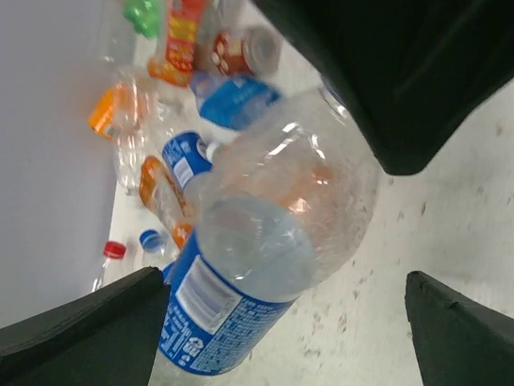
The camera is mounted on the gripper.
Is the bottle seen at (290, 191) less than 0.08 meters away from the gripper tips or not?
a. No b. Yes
b.
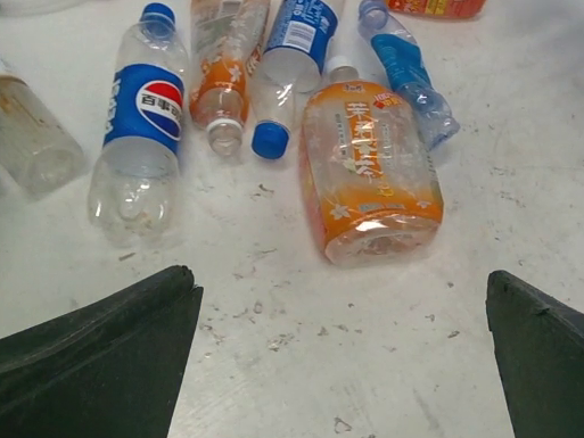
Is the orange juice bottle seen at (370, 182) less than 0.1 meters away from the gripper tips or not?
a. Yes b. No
b.
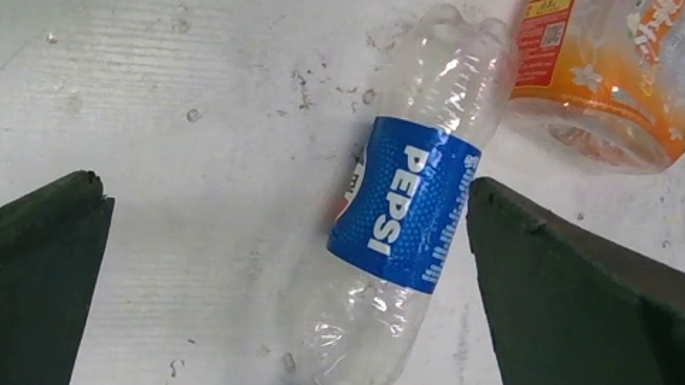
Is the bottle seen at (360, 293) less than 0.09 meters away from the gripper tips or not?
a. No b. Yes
a.
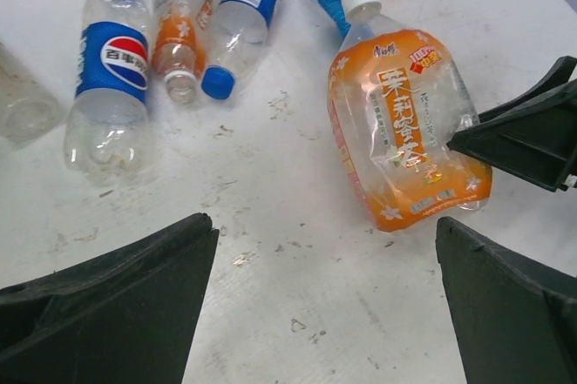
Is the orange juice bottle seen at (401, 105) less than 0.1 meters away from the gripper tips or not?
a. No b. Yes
a.
